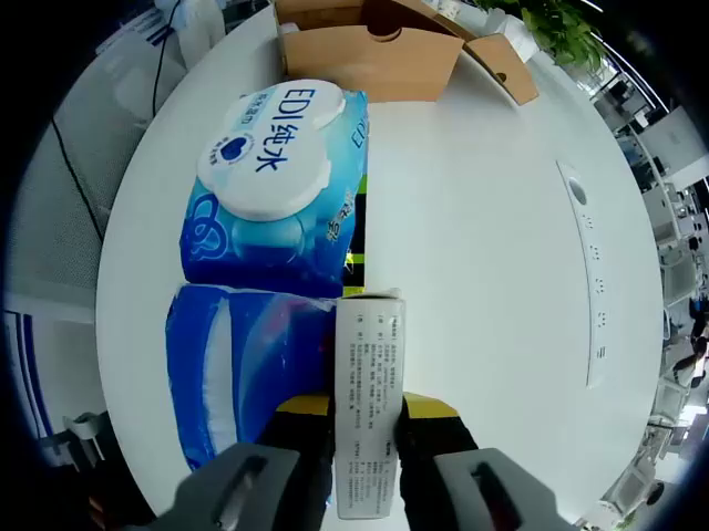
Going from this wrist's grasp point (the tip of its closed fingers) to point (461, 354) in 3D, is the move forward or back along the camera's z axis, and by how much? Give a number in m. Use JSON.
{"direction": "forward", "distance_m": 0.024}

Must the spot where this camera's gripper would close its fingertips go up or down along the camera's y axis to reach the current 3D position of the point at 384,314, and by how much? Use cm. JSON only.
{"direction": "up", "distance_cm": 4.3}

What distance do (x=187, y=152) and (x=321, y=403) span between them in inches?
9.98

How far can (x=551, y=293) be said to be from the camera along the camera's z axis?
168 millimetres

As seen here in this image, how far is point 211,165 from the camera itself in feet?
0.275

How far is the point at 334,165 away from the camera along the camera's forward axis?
0.329 ft

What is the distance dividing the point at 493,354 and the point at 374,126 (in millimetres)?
215

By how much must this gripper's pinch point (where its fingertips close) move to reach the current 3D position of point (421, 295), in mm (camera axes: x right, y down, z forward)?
(26, -47, 27)

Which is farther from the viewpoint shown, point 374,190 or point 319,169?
point 374,190

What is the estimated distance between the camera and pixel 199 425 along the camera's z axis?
74 mm

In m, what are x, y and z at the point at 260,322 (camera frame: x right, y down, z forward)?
(-0.043, 0.016, 0.087)

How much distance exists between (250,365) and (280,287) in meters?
0.040

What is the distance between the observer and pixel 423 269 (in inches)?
6.21

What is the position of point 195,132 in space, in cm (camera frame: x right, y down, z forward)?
(-18.4, -16.3, 15.8)

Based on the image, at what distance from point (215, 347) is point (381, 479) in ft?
0.300

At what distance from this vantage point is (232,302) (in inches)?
3.47

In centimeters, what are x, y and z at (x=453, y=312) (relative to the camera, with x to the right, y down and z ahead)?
(6.1, 2.0, 15.5)

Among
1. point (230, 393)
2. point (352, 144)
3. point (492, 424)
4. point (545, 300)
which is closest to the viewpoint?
point (230, 393)

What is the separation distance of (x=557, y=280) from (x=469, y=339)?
12.1cm

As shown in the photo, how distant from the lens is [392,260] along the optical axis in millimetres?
156

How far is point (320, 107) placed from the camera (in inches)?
3.93

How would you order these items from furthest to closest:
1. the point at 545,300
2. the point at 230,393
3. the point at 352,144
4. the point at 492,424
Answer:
the point at 545,300 > the point at 492,424 > the point at 352,144 > the point at 230,393

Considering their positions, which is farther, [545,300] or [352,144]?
[545,300]

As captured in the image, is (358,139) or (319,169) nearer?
(319,169)

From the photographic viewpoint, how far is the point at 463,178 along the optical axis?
6.84 inches

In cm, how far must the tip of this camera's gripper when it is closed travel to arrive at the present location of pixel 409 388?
2.9

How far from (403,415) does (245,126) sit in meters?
0.160
